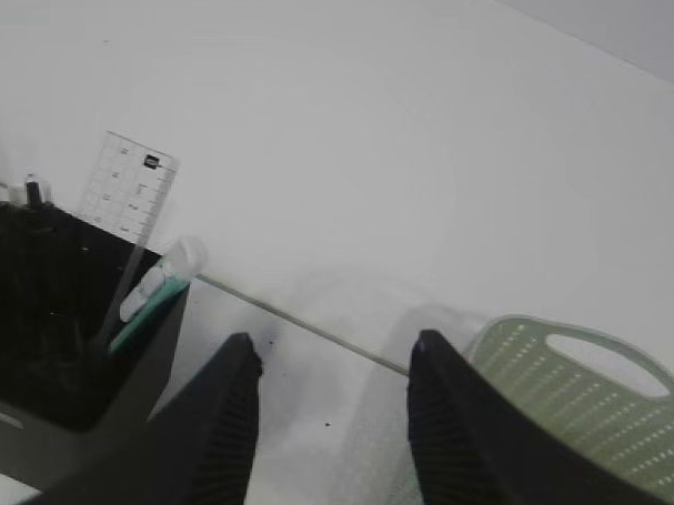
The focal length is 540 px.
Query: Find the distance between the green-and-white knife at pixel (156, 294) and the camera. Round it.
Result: Around 22cm
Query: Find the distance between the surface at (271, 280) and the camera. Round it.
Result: Around 36cm
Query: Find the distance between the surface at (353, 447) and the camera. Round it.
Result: Around 31cm
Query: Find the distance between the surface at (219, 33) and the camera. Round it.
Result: Around 50cm
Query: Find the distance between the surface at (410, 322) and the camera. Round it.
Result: Around 37cm
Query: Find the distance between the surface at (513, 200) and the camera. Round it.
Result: Around 48cm
